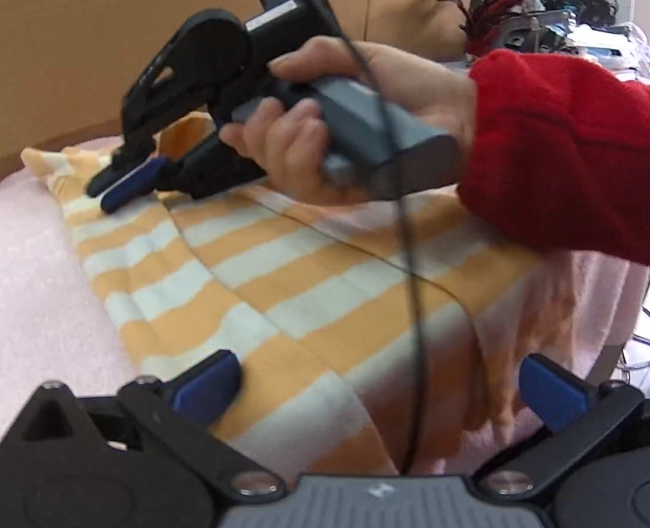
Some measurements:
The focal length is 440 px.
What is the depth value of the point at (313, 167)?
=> 0.183 m
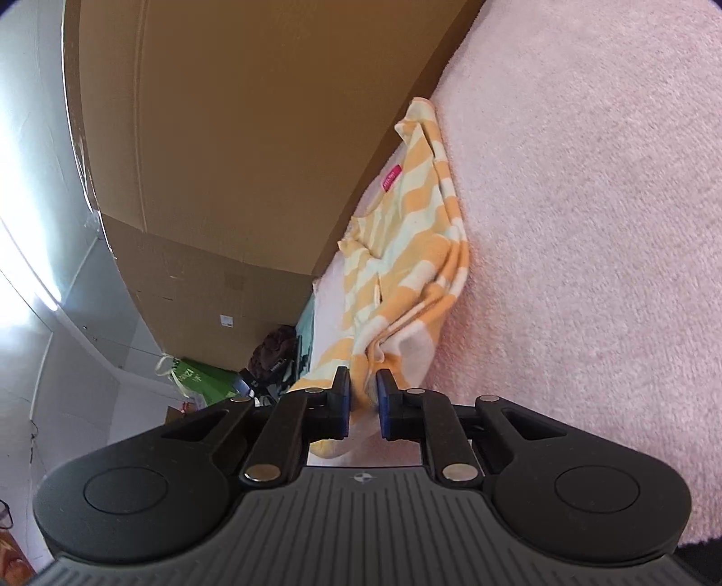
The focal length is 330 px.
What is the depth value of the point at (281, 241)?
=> 0.595 m
